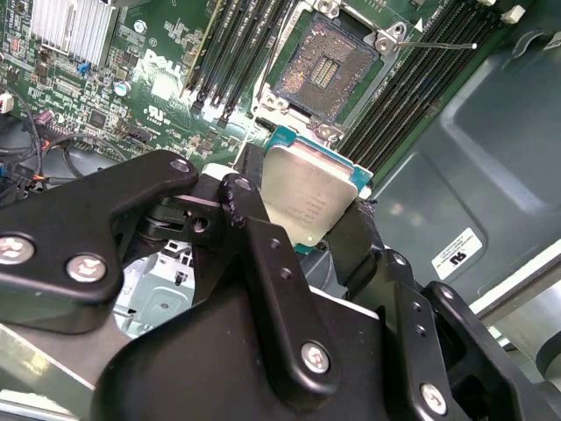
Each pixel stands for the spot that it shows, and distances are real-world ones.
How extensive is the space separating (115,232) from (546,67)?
0.24 metres

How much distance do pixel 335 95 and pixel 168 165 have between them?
178 millimetres

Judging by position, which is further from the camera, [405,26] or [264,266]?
[405,26]

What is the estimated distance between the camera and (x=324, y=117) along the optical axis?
25.6 cm

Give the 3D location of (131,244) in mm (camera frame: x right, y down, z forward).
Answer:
(-41, 10, 96)

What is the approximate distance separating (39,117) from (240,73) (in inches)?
6.14

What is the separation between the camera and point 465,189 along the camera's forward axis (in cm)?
20.5

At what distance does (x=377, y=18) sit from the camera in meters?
0.22

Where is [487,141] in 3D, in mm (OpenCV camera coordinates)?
(127, -41, 209)

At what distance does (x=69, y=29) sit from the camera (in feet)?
0.72

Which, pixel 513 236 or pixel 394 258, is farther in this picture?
pixel 513 236

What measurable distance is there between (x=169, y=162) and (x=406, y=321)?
7.8cm

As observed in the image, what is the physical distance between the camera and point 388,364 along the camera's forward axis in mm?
77

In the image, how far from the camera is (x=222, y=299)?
0.238 ft

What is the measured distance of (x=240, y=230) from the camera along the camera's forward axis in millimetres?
89

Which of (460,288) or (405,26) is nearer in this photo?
(460,288)

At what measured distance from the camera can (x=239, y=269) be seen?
0.291ft

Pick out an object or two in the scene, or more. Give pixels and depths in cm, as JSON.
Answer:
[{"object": "thin locking lever", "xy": [443, 45], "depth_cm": 21.8}, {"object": "chip", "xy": [308, 197], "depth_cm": 14.7}, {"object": "socket", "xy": [323, 69], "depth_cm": 23.8}]
